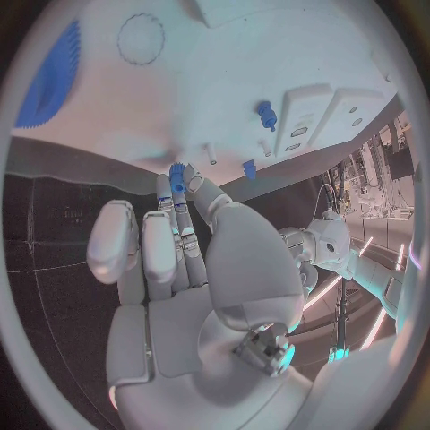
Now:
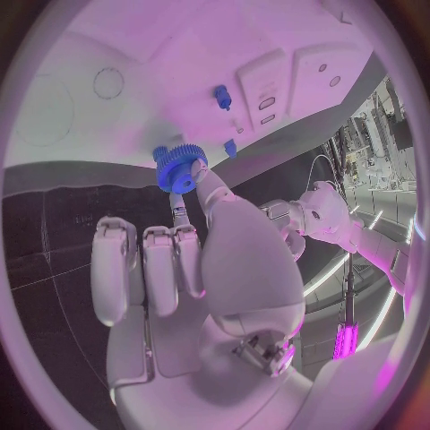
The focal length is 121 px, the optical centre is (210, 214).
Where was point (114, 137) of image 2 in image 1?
[127, 126]
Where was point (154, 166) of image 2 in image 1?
[163, 171]
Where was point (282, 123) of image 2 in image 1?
[300, 151]
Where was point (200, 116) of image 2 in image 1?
[234, 128]
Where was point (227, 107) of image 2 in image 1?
[271, 127]
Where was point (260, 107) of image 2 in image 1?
[292, 135]
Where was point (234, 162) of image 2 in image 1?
[245, 181]
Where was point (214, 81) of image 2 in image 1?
[264, 95]
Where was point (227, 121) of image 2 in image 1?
[255, 141]
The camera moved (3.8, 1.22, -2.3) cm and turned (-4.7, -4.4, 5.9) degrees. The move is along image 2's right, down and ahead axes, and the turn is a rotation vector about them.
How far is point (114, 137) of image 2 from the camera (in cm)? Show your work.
Same point in image 1: (127, 126)
Lens distortion: too large to triangulate
Depth by eye: about 9.4 cm
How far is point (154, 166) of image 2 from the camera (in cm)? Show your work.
Same point in image 1: (163, 171)
Lens distortion: too large to triangulate
Depth by eye: about 18.7 cm
